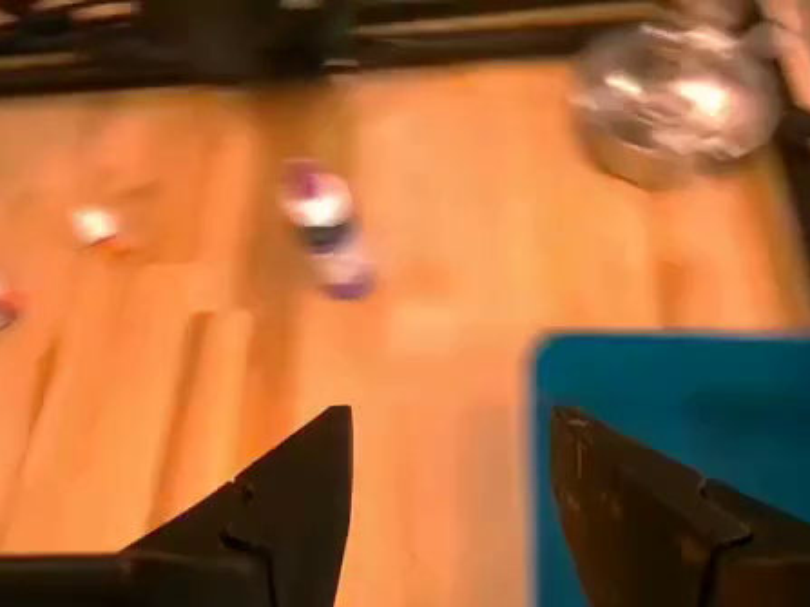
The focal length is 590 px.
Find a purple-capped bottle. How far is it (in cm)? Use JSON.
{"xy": [316, 196], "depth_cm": 31.4}
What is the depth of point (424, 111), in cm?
46.9
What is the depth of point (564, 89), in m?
0.46
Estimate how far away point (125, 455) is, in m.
0.37
